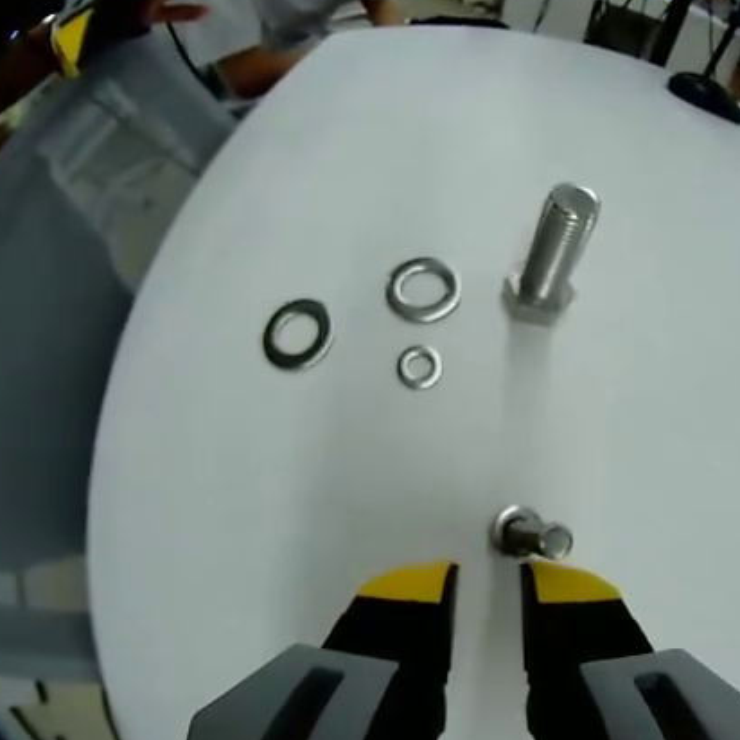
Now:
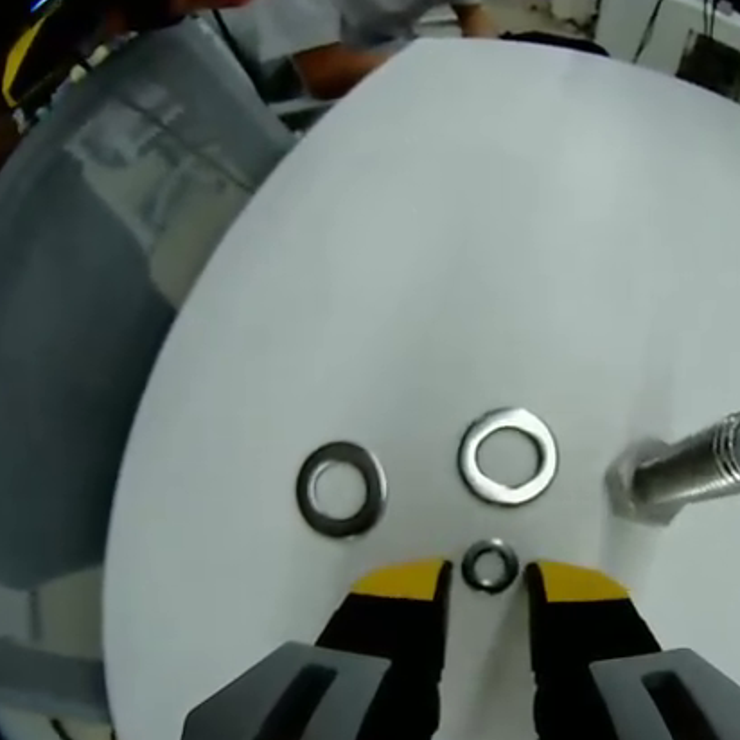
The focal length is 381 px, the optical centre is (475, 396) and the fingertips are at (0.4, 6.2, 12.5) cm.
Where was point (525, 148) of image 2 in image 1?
[429, 105]
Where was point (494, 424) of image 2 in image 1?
[413, 269]
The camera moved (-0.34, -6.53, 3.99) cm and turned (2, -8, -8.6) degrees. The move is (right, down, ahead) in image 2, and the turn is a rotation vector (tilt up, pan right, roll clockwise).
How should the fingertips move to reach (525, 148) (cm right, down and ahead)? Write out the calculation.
Same point in image 1: (429, 105)
Lens distortion: too large to triangulate
Depth ≈ 19.2 cm
Right of the camera ≈ 3.0 cm
Down from the camera ≈ -14.9 cm
Offset = (right, down, depth) − fingertips = (3.0, -14.9, 19.2) − (0.4, 6.2, 12.5) = (2.6, -21.1, 6.7) cm
Between the fingers? no
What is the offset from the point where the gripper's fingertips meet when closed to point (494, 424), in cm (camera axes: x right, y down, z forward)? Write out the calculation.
Same point in image 1: (413, 269)
Lens distortion: small
With the camera's turn undone = (413, 269) rotated by (-2, 8, 8.6) degrees = (485, 281)
Shift in y = 281 − 424 = -143 px
Pixels from centre = 281 − 396 = -115 px
Depth = (focal length × move down − pixels from centre × move ahead) / shift = (381 × (-6.53) − (-115) × 3.99) / (-143) = (-2487.93 − (-458.85)) / (-143) = -2029.08 / (-143) = 14.2 cm
Right of the camera = (x − centre x) × depth / focal length = (494 − 475) × 14.2 / 381 = 0.7 cm
Down from the camera = (y − centre y) × depth / focal length = (424 − 396) × 14.2 / 381 = 1.0 cm
Offset = (right, down, depth) − fingertips = (0.7, 1.0, 14.2) − (0.4, 6.2, 12.5) = (0.3, -5.2, 1.7) cm
Between the fingers? no
